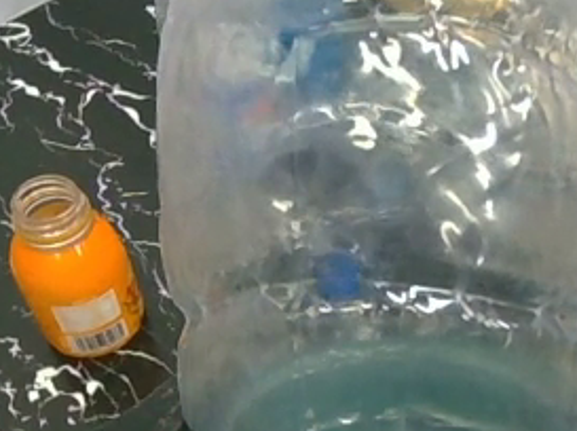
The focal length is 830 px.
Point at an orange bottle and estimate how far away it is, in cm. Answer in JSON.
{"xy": [68, 258], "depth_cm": 45.2}
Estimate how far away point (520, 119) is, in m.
0.09
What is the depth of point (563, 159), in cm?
9.6
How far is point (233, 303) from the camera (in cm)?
9.4
